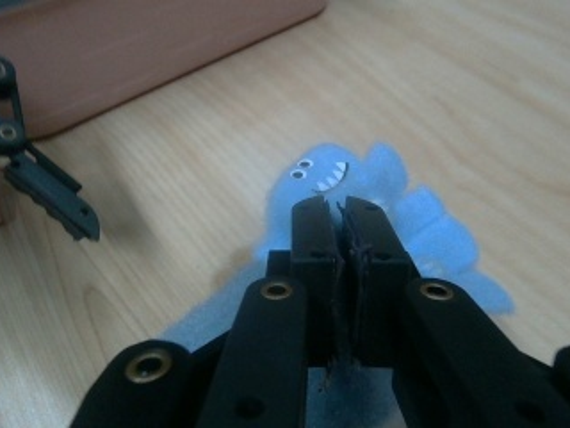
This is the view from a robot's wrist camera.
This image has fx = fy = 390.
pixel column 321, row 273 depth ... 7.8 cm
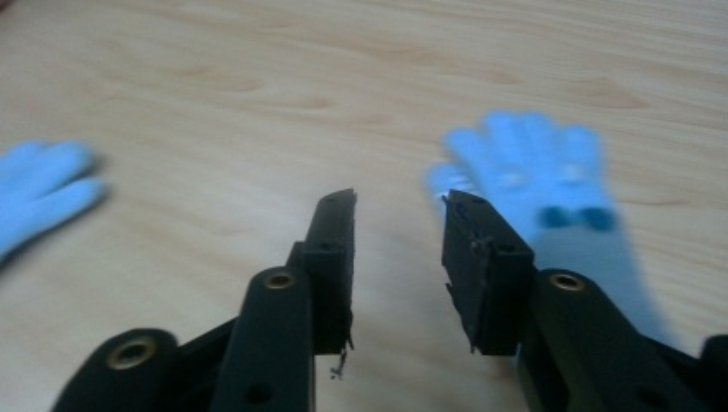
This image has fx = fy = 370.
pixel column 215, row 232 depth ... 17.5 cm
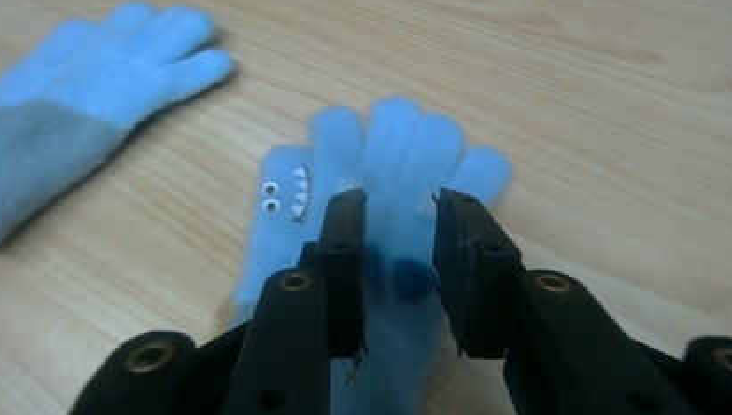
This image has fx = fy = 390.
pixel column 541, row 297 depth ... 6.6 cm
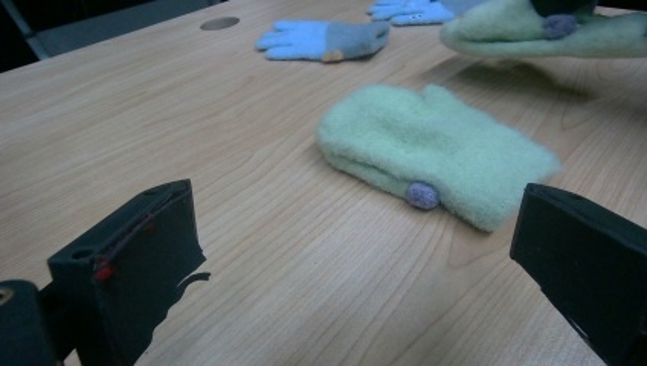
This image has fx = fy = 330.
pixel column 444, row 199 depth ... 15.3 cm
